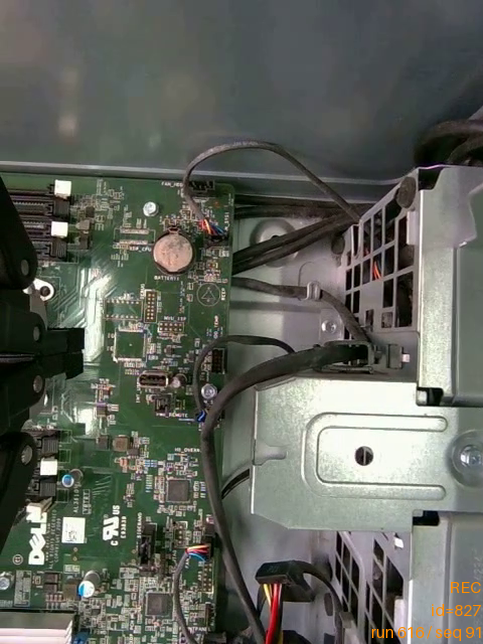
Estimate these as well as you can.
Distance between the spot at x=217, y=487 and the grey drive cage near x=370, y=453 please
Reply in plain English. Around 9.8 cm.
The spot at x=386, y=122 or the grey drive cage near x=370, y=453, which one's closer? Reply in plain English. The grey drive cage near x=370, y=453, it seems.
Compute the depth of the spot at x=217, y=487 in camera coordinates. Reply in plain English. It's about 19.9 cm away.
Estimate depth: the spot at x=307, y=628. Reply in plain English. Depth: 21.7 cm.
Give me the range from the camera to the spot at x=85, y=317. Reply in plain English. Maybe 20.7 cm.
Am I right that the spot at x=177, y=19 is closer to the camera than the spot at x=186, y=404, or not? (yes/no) Yes
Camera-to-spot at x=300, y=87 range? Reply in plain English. Approximately 13.5 cm.
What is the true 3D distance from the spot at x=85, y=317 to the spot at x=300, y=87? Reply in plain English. Just about 14.7 cm.
